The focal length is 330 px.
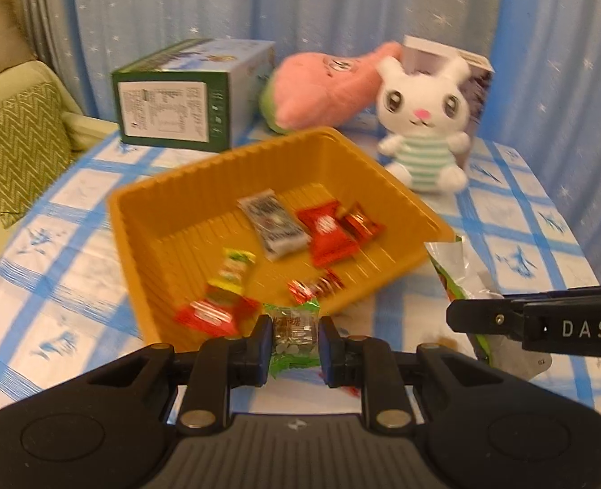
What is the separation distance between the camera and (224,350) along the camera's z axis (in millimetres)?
91

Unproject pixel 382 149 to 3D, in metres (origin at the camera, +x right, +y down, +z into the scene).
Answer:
(0.110, -0.126, 0.424)

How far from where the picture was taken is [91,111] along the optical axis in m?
1.07

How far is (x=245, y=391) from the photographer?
0.800 feet

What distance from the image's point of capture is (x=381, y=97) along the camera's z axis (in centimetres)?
40.4

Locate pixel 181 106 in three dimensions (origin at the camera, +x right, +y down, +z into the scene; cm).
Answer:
(-17.1, -19.8, 43.3)

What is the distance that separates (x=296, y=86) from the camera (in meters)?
0.46

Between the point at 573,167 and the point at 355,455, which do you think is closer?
the point at 355,455

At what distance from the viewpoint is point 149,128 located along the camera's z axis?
1.514 ft

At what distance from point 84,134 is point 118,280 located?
0.97m

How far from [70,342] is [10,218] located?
36.09 inches

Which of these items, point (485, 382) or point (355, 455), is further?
point (485, 382)

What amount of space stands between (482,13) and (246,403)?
70.9 centimetres

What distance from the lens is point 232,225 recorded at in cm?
36.4

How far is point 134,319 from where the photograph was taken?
0.910ft

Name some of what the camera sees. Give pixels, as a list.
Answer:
- zigzag-pattern cushion [14,147]

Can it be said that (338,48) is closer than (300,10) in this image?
No

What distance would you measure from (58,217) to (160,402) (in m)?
0.41
